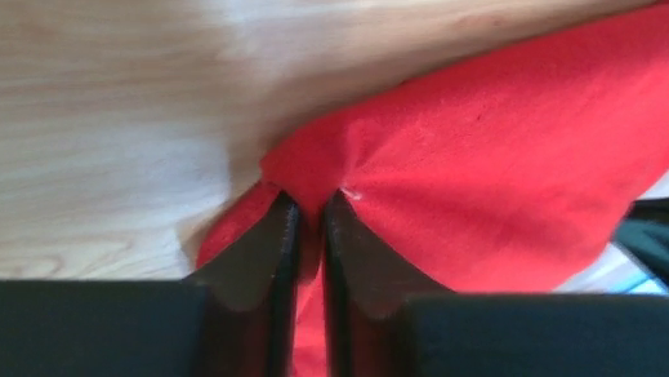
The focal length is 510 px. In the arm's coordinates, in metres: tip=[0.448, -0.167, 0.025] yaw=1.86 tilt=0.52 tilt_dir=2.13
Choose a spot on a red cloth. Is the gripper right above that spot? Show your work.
Red cloth: at (499, 167)
Where the gripper would land: (290, 164)
Error right in the image ~ 0.081 m
Error up in the image ~ -0.027 m
Image right, in the arm's axes = (cos(yaw), sin(yaw)) = (cos(1.86), sin(1.86)) = (-0.285, 0.958)
Image up, in the arm's axes = (-sin(yaw), cos(yaw)) = (-0.958, -0.285)
Move = error right * image right + error up * image up = 0.081 * (-0.285, 0.958) + (-0.027) * (-0.958, -0.285) = (0.003, 0.085) m
Goal = tip + move = (0.448, -0.167) + (0.003, 0.085) = (0.451, -0.082) m
Length of the move = sqrt(0.003**2 + 0.085**2) = 0.085 m
Lined up (within 0.02 m)? 0.085 >= 0.02, so no
